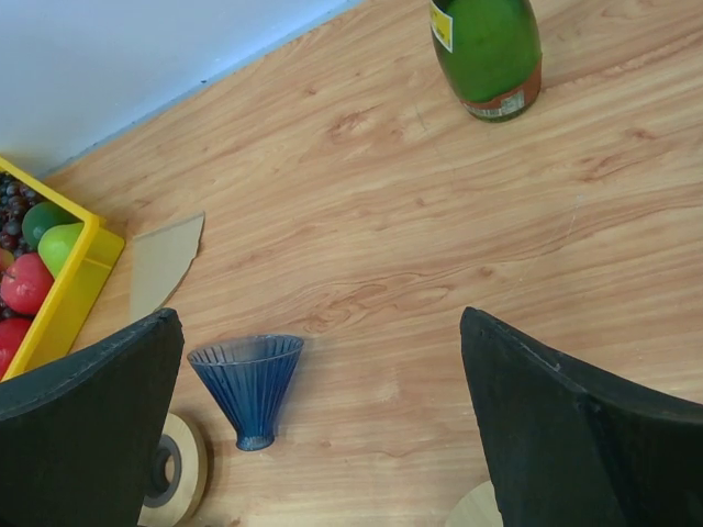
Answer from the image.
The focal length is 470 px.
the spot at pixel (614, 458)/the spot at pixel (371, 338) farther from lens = the spot at pixel (371, 338)
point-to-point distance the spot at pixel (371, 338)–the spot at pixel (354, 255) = 76 mm
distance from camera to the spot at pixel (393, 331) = 377 mm
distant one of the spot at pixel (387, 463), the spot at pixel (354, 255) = the spot at pixel (354, 255)
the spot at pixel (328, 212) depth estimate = 442 mm
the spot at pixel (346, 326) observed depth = 397 mm
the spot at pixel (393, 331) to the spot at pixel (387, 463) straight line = 98 mm
